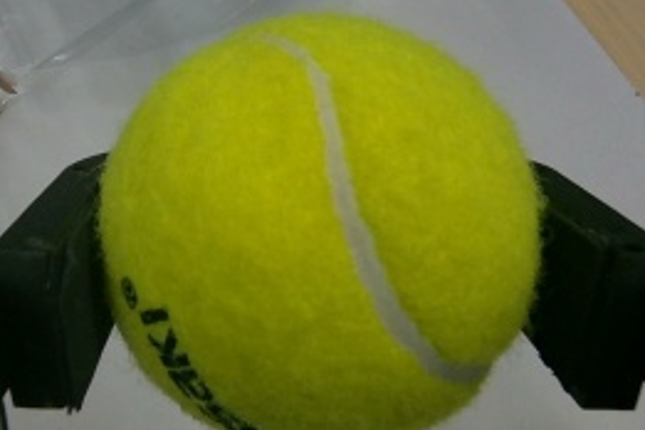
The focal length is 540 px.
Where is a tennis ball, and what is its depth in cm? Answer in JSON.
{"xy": [320, 211], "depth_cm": 5.7}
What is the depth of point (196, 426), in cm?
22.2
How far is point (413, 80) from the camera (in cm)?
6.5
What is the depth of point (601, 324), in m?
0.070
